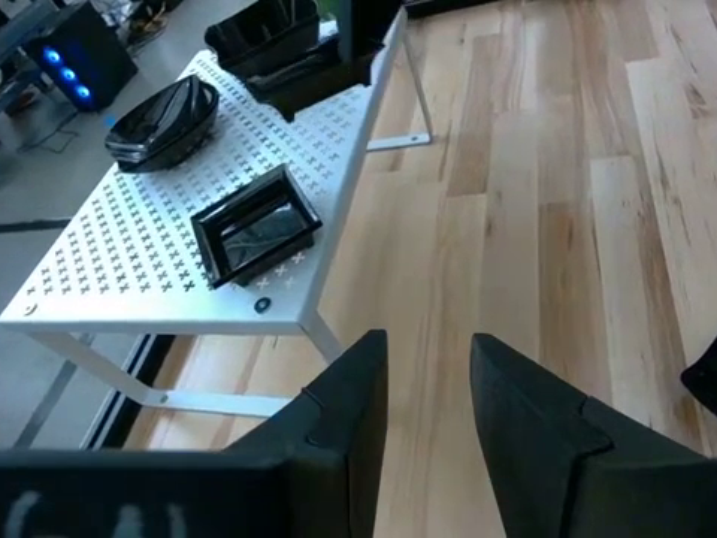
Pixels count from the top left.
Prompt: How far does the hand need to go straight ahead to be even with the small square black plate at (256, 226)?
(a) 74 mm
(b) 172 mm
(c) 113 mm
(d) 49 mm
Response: b

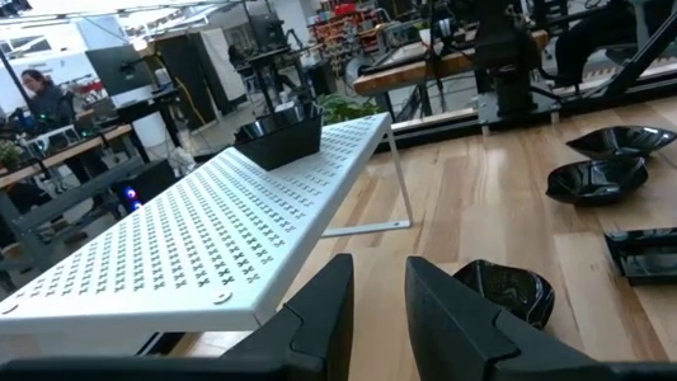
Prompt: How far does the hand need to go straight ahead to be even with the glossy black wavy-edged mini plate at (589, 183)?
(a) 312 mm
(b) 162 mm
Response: a

